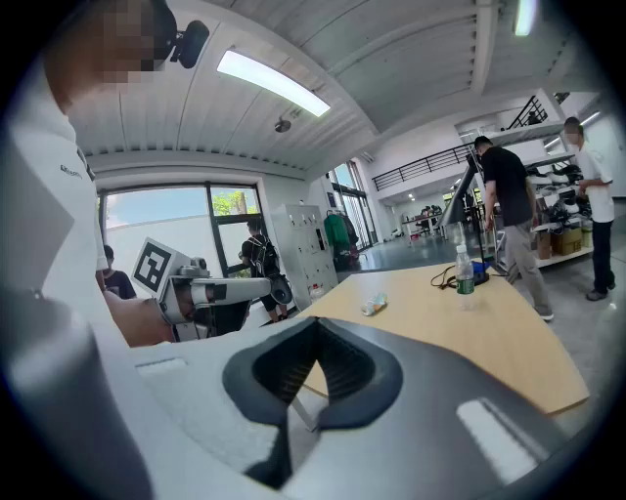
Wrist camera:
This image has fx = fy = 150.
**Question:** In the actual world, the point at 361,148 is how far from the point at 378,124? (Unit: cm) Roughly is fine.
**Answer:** Approximately 53 centimetres.

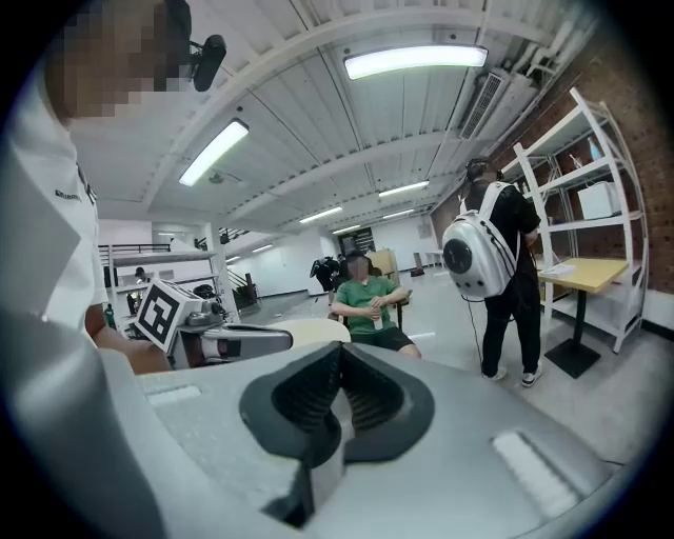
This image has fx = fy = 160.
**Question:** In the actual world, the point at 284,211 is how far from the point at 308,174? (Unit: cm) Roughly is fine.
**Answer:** Approximately 163 centimetres.

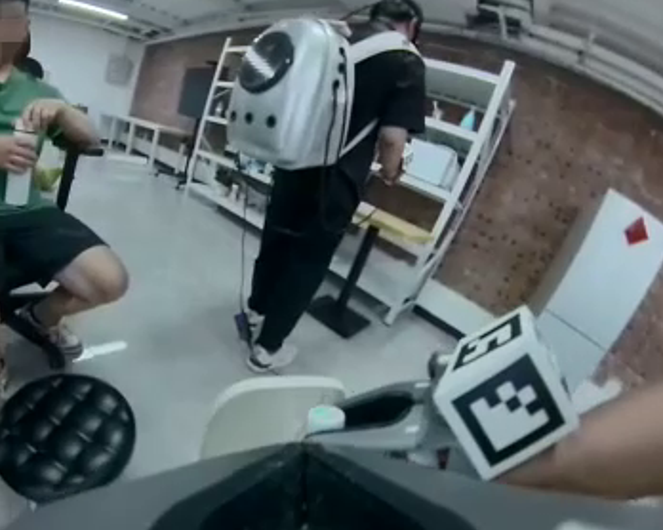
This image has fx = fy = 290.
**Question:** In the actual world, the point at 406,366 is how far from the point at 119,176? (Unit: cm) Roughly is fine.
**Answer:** Approximately 401 centimetres.

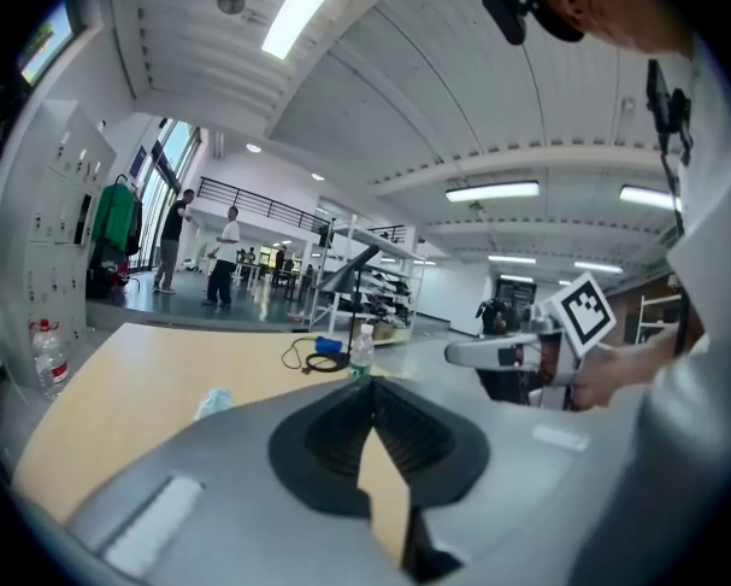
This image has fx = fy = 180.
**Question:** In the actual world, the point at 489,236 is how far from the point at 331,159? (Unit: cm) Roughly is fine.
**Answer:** Approximately 374 centimetres.

